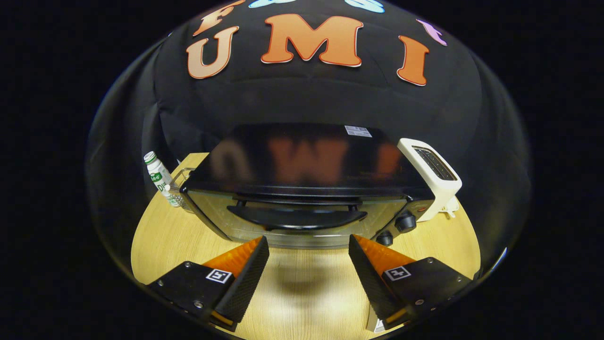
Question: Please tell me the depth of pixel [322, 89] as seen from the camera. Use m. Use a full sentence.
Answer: The z-distance from the camera to pixel [322, 89] is 0.451 m.

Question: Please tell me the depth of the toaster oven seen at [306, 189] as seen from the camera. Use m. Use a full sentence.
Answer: The z-distance from the camera to the toaster oven seen at [306, 189] is 0.140 m.

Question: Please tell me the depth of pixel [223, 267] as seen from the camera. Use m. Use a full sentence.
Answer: The z-distance from the camera to pixel [223, 267] is 0.079 m.

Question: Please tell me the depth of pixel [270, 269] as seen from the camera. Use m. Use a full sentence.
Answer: The z-distance from the camera to pixel [270, 269] is 0.226 m.

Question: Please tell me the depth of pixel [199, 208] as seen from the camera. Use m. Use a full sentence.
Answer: The z-distance from the camera to pixel [199, 208] is 0.154 m.

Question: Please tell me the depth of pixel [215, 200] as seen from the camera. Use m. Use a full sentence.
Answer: The z-distance from the camera to pixel [215, 200] is 0.143 m.

